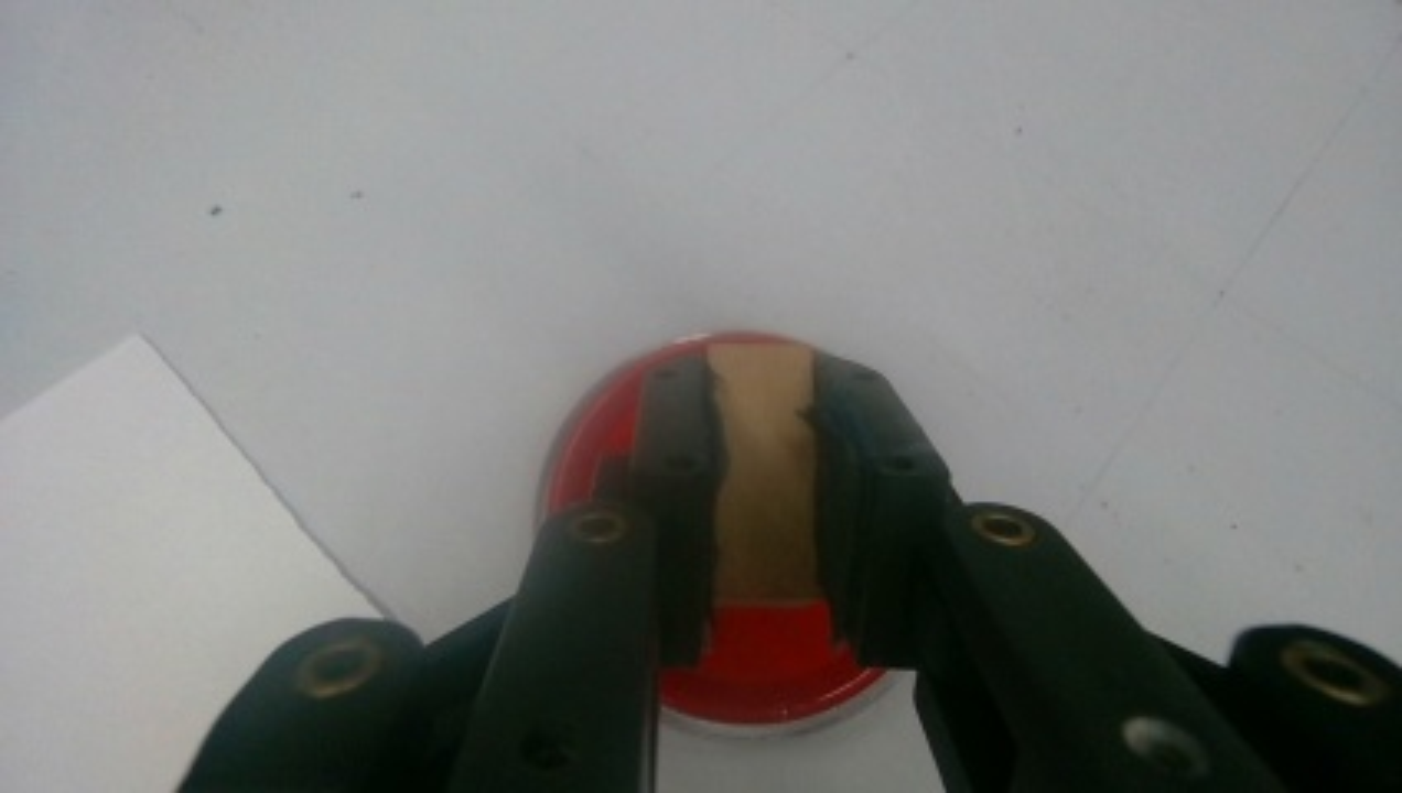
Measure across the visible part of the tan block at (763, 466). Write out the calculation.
Actual size ≈ 3.7 cm
Edges: (760, 346), (767, 607)
Size in the image = √((767 − 760)² + (607 − 346)²) = 261 px
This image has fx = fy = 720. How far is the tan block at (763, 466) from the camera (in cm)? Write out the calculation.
Depth = focal length × actual size ÷ size in the image = 720 × 3.7 ÷ 261 = 10.2 cm
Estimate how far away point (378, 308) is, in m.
0.167
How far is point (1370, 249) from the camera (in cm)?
19.3
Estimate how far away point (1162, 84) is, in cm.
21.5
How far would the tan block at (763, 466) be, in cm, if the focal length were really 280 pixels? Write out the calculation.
Depth = focal length × actual size ÷ size in the image = 280 × 3.7 ÷ 261 = 4.0 cm
